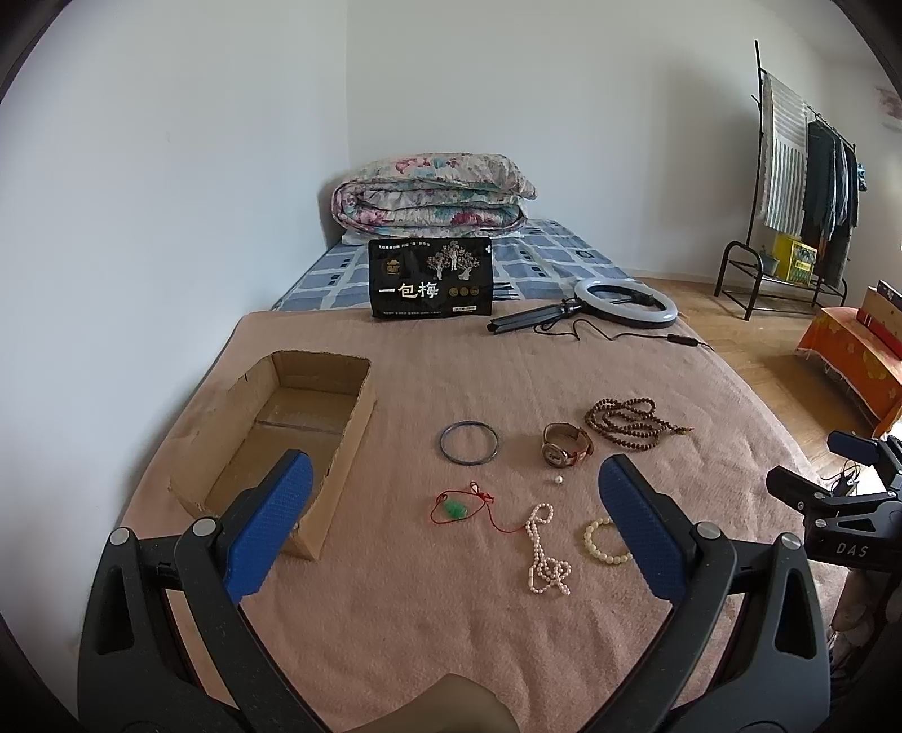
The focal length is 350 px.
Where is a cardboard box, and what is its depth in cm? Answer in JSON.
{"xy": [311, 403], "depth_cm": 44.8}
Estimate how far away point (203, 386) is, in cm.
47.6
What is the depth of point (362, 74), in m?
1.224
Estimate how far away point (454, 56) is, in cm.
120.6
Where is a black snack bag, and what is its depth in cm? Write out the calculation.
Location: (418, 278)
Edge pixels: (369, 278), (493, 277)
Size in the image = √((493 - 369)² + (278 - 277)²) = 124 px
Real size ≈ 23.3 cm
Depth = focal length · real size / size in the image = 350 · 23.3 / 124 = 65.8 cm
